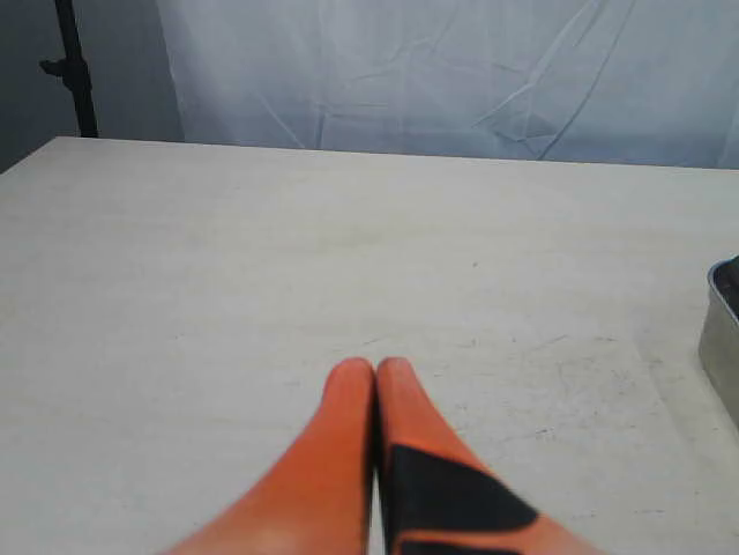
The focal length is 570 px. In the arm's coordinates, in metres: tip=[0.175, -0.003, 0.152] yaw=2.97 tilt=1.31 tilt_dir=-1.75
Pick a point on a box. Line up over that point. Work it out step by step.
Box: pixel (722, 335)
Spot straight below the gripper: below the picture
Gap right in the picture ~ 0.223 m
Gap up in the picture ~ 0.180 m
Picture right, in the arm's axes = (cos(yaw), sin(yaw)) = (cos(2.97), sin(2.97)) = (-0.985, 0.171)
Picture up, in the arm's axes = (-sin(yaw), cos(yaw)) = (-0.171, -0.985)
Move = gap right * picture right + gap up * picture up = 0.223 * (-0.985, 0.171) + 0.180 * (-0.171, -0.985) = (-0.250, -0.139) m
Target = tip + move = (0.175, -0.003) + (-0.250, -0.139) = (-0.075, -0.142) m
Distance to move = sqrt((-0.250)**2 + (-0.139)**2) = 0.286 m
Already lined up (within 0.02 m)? 0.286 >= 0.02, so no
